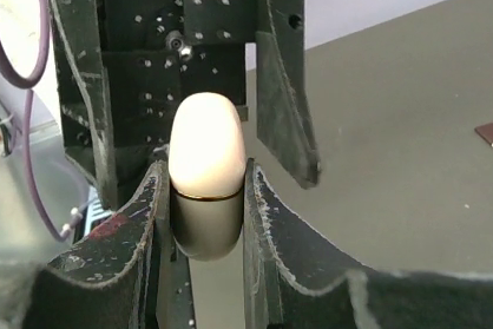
Prompt: Longest visible extent of the white earbud?
a. 1 inch b. 2 inches
Response: b

Prompt: distance from camera to the white earbud?
a. 8 inches b. 5 inches c. 11 inches
Response: b

